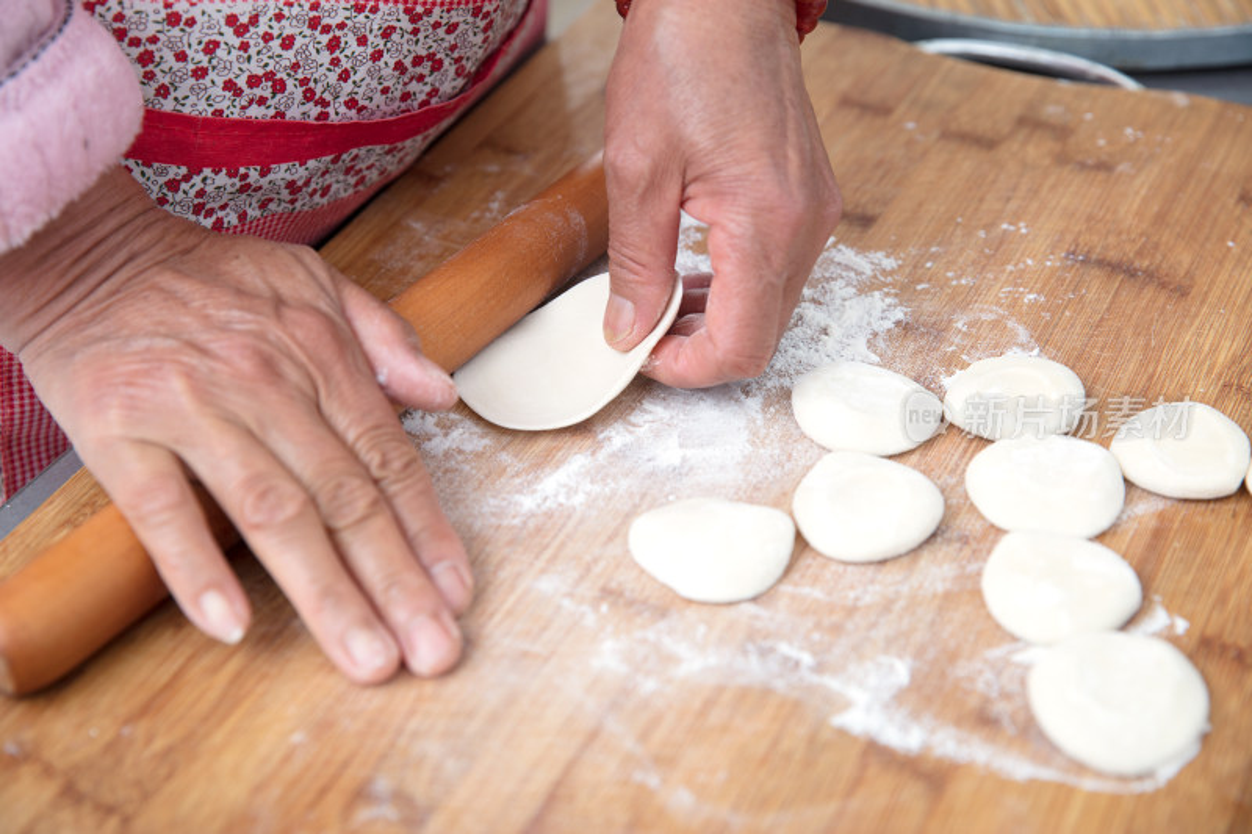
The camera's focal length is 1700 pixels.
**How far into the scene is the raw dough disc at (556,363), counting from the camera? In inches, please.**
From the viewpoint of this photo, the raw dough disc at (556,363) is 22.0 inches away.

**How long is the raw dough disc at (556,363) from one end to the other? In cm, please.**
In the real world, the longest dimension of the raw dough disc at (556,363) is about 7.8 centimeters.

